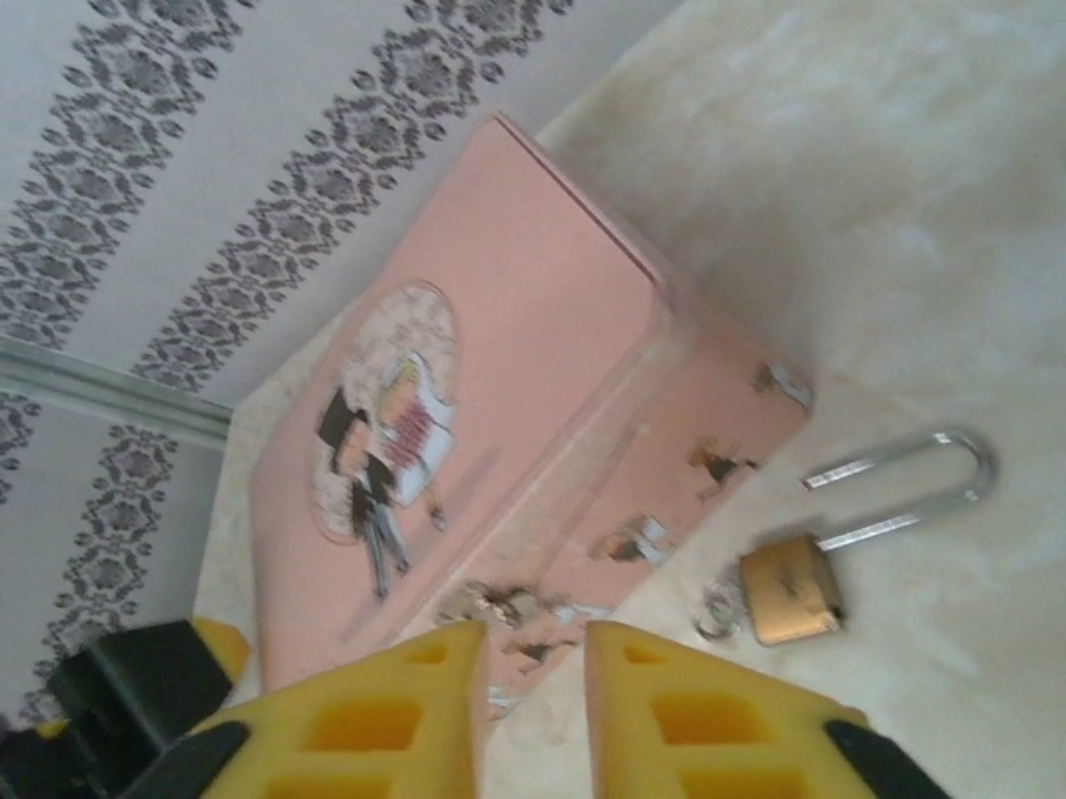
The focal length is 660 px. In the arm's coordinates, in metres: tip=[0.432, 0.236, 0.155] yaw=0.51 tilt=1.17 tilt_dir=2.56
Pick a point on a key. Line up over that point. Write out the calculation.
Key: at (718, 610)
Going straight down, the gripper lands at: (919, 703)
Error right in the picture ≈ -0.058 m
Error up in the picture ≈ 0.034 m
Picture right, in the arm's axes = (cos(yaw), sin(yaw)) = (cos(0.51), sin(0.51)) = (0.873, 0.488)
Picture up, in the arm's axes = (-sin(yaw), cos(yaw)) = (-0.488, 0.873)
Move = error right × picture right + error up × picture up = -0.058 × (0.873, 0.488) + 0.034 × (-0.488, 0.873) = (-0.067, 0.001) m
Goal = tip + move = (0.432, 0.236) + (-0.067, 0.001) = (0.365, 0.237) m
Length of the move = √((-0.067)² + 0.001²) = 0.067 m
Already lined up (within 0.02 m)? 0.067 ≥ 0.02, so no
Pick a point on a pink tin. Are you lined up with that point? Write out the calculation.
Pink tin: at (500, 367)
Going straight down, the gripper lands at: (919, 703)
Error right in the picture ≈ -0.074 m
Error up in the picture ≈ 0.105 m
Picture right, in the arm's axes = (cos(yaw), sin(yaw)) = (cos(0.51), sin(0.51)) = (0.873, 0.488)
Picture up, in the arm's axes = (-sin(yaw), cos(yaw)) = (-0.488, 0.873)
Move = error right × picture right + error up × picture up = -0.074 × (0.873, 0.488) + 0.105 × (-0.488, 0.873) = (-0.116, 0.056) m
Goal = tip + move = (0.432, 0.236) + (-0.116, 0.056) = (0.316, 0.292) m
Length of the move = √((-0.116)² + 0.056²) = 0.129 m
Lined up (within 0.02 m)? 0.129 ≥ 0.02, so no
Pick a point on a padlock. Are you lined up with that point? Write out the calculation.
Padlock: at (790, 586)
Going straight down, the gripper lands at: (919, 703)
Error right in the picture ≈ -0.024 m
Error up in the picture ≈ 0.034 m
Picture right, in the arm's axes = (cos(yaw), sin(yaw)) = (cos(0.51), sin(0.51)) = (0.873, 0.488)
Picture up, in the arm's axes = (-sin(yaw), cos(yaw)) = (-0.488, 0.873)
Move = error right × picture right + error up × picture up = -0.024 × (0.873, 0.488) + 0.034 × (-0.488, 0.873) = (-0.038, 0.018) m
Goal = tip + move = (0.432, 0.236) + (-0.038, 0.018) = (0.394, 0.254) m
Length of the move = √((-0.038)² + 0.018²) = 0.042 m
Lined up (within 0.02 m)? 0.042 ≥ 0.02, so no
